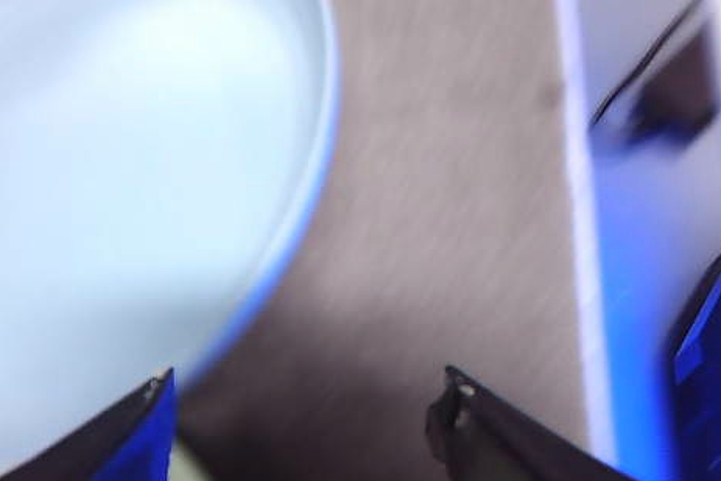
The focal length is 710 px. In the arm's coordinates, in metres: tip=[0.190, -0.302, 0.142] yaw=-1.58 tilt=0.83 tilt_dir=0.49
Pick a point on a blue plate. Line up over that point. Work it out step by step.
Blue plate: pixel (61, 156)
Where the gripper would land: (487, 445)
Gap right in the image: about -0.130 m
Gap up in the image: about 0.105 m
Image right, in the arm's axes = (cos(yaw), sin(yaw)) = (cos(-1.58), sin(-1.58)) = (-0.009, -1.000)
Image up, in the arm's axes = (-sin(yaw), cos(yaw)) = (1.000, -0.009)
Move = gap right * image right + gap up * image up = -0.130 * (-0.009, -1.000) + 0.105 * (1.000, -0.009) = (0.106, 0.129) m
Goal = tip + move = (0.190, -0.302) + (0.106, 0.129) = (0.296, -0.173) m
Distance to move = sqrt(0.106^2 + 0.129^2) = 0.167 m
Lined up already (within 0.02 m)? 0.167 >= 0.02, so no
